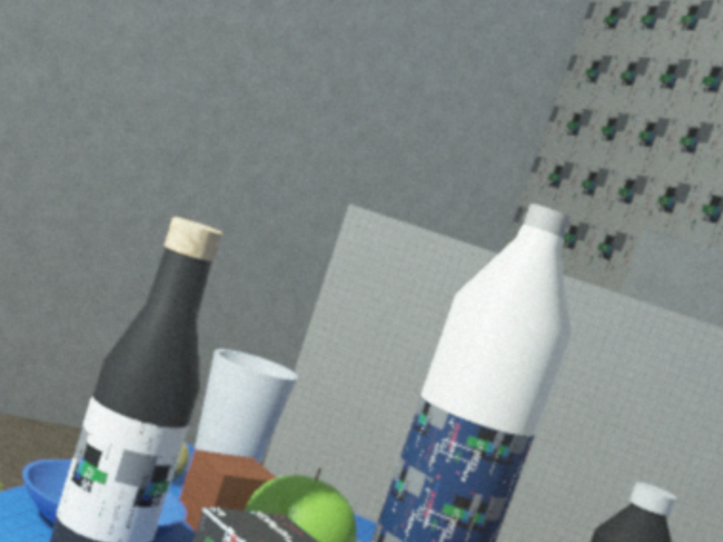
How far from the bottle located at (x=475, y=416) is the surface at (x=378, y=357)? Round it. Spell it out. twenty-three inches
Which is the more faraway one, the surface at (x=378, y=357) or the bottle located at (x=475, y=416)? the surface at (x=378, y=357)
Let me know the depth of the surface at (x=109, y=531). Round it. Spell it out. twenty-four inches
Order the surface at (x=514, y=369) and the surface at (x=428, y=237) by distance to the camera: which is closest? the surface at (x=514, y=369)
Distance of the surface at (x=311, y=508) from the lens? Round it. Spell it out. twenty-nine inches
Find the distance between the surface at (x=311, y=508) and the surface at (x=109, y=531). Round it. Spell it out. six inches
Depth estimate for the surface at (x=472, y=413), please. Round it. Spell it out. thirty inches
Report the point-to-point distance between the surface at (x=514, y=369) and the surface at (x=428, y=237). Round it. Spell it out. twenty-three inches
